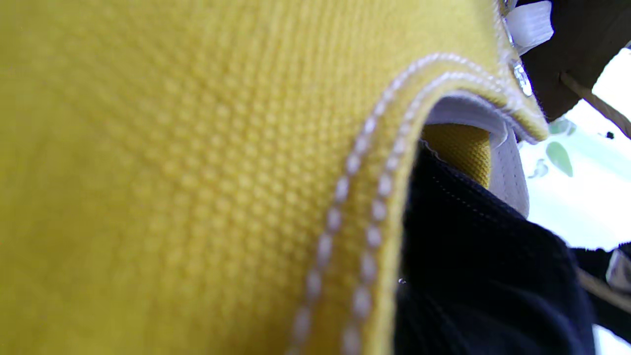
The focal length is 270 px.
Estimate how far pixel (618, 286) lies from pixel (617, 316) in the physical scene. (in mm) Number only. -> 18
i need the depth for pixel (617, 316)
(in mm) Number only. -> 123
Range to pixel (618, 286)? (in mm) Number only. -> 133
